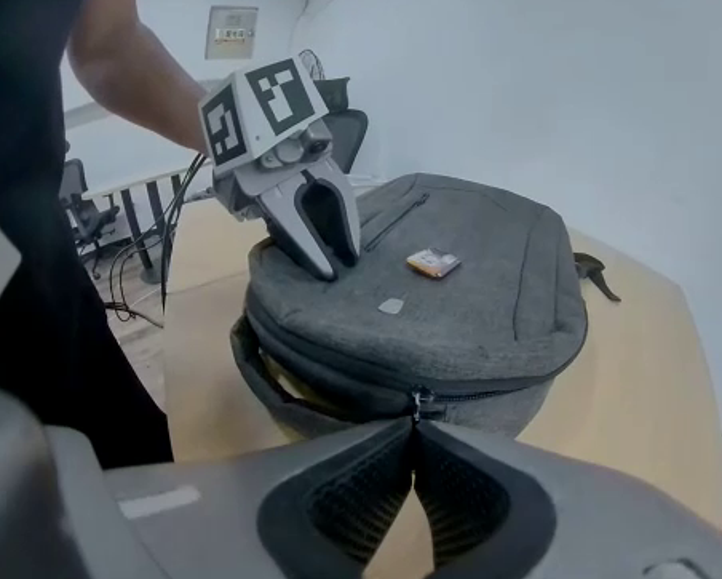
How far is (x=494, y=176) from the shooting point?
806 mm

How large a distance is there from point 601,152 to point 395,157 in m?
1.021

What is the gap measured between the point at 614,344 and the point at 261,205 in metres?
0.404

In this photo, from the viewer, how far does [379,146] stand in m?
1.357

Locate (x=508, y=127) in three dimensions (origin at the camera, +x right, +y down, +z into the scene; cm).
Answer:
(50.5, -60.9, 68.4)

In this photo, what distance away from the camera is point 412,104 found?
104.1 cm

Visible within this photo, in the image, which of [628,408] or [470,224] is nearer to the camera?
[628,408]

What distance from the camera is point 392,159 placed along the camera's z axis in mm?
1298

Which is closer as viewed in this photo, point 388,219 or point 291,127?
point 291,127

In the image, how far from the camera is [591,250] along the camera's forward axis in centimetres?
44.2

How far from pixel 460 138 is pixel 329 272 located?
3.286ft

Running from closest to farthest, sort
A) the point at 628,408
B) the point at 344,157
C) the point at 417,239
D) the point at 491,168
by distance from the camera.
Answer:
the point at 628,408, the point at 417,239, the point at 491,168, the point at 344,157

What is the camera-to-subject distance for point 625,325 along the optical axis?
0.686 ft

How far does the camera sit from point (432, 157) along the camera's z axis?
3.445 feet

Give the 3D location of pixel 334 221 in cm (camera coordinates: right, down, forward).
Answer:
(-2.9, -7.2, 25.8)

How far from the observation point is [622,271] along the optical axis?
35.2 centimetres

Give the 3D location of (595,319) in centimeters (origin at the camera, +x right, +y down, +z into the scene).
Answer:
(30.5, 3.6, 22.4)

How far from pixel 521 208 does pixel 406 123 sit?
3.579ft

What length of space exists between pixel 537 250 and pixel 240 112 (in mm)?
319

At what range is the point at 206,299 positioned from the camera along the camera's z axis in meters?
0.295

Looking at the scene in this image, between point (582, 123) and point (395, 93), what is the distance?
97.7cm

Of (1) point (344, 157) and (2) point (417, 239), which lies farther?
(1) point (344, 157)

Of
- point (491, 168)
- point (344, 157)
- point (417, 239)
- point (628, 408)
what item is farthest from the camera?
point (344, 157)
